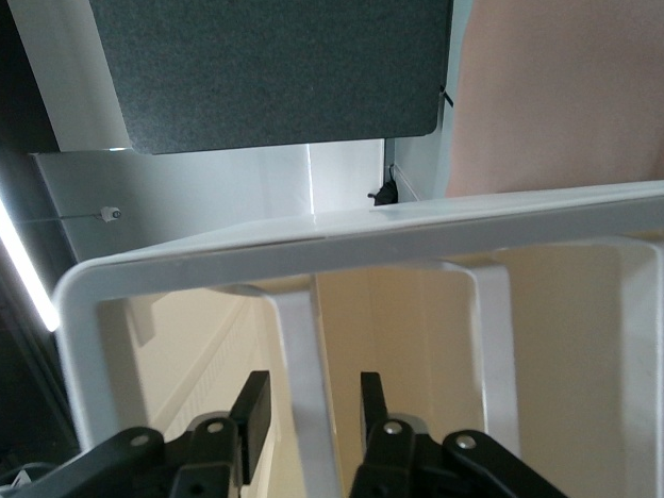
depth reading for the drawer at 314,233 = 13.5 centimetres
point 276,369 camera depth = 23.5 centimetres
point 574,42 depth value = 31.8 centimetres
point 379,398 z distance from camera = 13.8 centimetres
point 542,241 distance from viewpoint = 13.3 centimetres
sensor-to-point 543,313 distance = 20.8 centimetres
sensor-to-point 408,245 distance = 13.0 centimetres
